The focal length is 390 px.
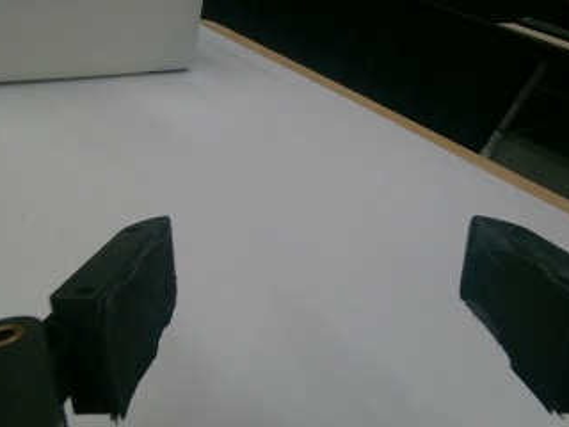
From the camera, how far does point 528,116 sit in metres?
1.550

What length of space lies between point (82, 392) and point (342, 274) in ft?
0.596

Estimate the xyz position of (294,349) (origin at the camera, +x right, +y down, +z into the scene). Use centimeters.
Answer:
(0.5, 6.5, 18.5)

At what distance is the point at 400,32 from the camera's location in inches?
59.32

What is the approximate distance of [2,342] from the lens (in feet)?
0.194

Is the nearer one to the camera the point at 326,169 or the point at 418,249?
the point at 418,249

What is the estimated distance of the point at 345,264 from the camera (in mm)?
243

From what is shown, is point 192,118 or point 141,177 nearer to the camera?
point 141,177

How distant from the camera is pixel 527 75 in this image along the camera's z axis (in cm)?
145.8

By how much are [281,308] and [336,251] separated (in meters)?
0.064

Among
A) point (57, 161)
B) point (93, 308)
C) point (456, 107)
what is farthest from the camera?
point (456, 107)

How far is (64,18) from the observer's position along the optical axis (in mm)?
311

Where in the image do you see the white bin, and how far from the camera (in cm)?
[50, 41], 31.4 cm

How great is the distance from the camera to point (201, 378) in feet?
0.536

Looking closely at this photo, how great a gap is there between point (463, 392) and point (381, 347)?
0.142 feet

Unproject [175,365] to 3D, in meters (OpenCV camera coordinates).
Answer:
(-0.047, 0.065, 0.165)

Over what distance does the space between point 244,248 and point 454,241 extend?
6.49 inches

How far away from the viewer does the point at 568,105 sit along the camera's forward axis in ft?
4.971
